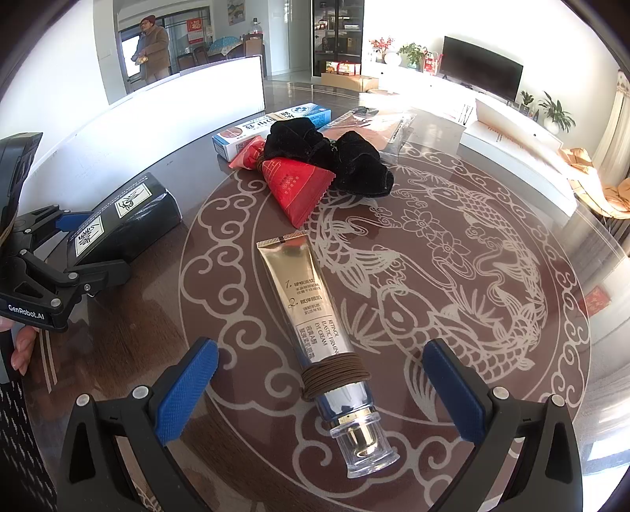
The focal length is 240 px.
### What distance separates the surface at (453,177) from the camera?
It's roughly 20.8 centimeters from the lens.

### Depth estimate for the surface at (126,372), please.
It's 9.8 centimeters away.

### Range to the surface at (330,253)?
The depth is 14.7 centimeters.

